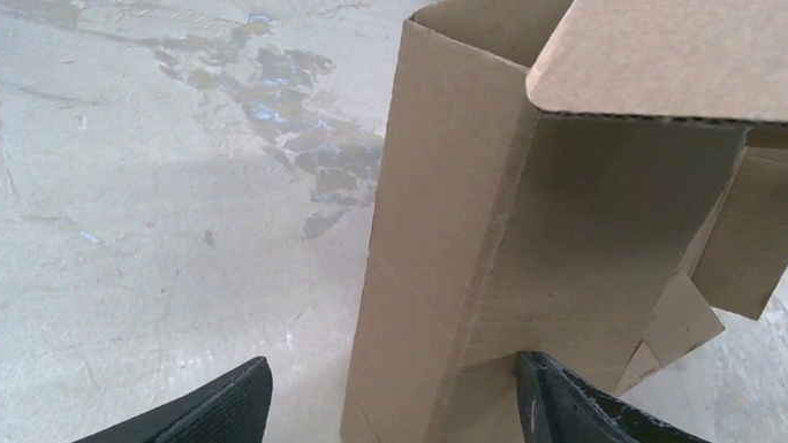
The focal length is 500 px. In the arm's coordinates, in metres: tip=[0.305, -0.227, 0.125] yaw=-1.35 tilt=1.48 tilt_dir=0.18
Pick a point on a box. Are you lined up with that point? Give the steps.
Box: at (576, 108)
Where the gripper would land if lowered straight down: (400, 361)
Offset right in the picture ≈ -0.006 m, ignoring height (the point only appears right of the landing spot because of the viewpoint)
Offset up in the picture ≈ 0.003 m
Picture right, in the arm's axes = (cos(yaw), sin(yaw)) = (cos(-1.35), sin(-1.35)) = (0.219, -0.976)
Picture up, in the arm's axes = (-sin(yaw), cos(yaw)) = (0.976, 0.219)
Move = offset right × picture right + offset up × picture up = -0.006 × (0.219, -0.976) + 0.003 × (0.976, 0.219) = (0.002, 0.007) m
Goal = tip + move = (0.305, -0.227) + (0.002, 0.007) = (0.307, -0.220) m
Length of the move = √(0.002² + 0.007²) = 0.007 m
Lined up (within 0.02 m)? 0.007 < 0.02, so yes
